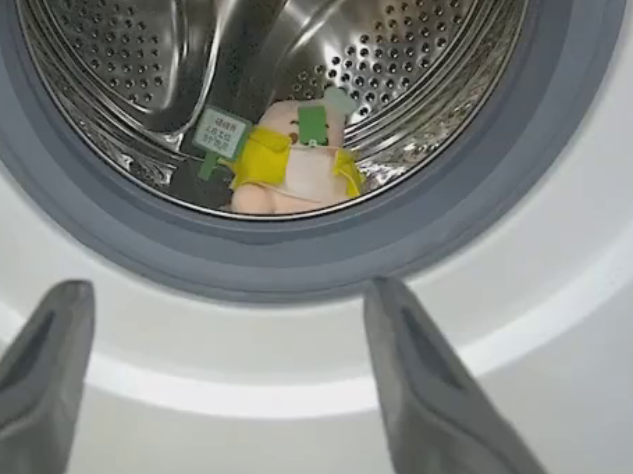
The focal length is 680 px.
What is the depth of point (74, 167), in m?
0.410
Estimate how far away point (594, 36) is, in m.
0.336
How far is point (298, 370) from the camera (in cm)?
45.7
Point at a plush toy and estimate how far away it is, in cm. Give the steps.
Position in the image: (295, 170)
Opposite edges: (228, 161), (341, 147)
Span in the image = √((341 - 228)² + (161 - 147)²) = 114 px
Physical span ≈ 9.2 cm
Depth = focal length · physical span / span in the image = 680 · 9.2 / 114 = 54.9 cm
